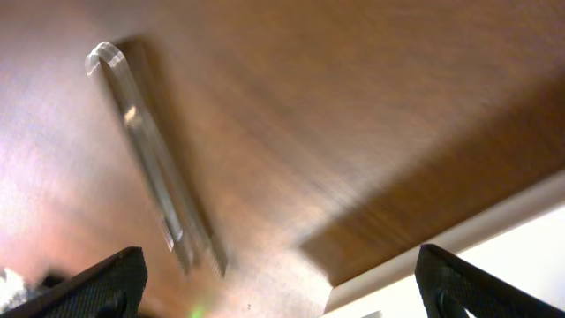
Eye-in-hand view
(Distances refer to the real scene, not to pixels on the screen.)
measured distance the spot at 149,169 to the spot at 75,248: 16.3 cm
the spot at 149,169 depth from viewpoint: 24.3 cm
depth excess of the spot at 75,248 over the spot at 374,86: 13.0 cm
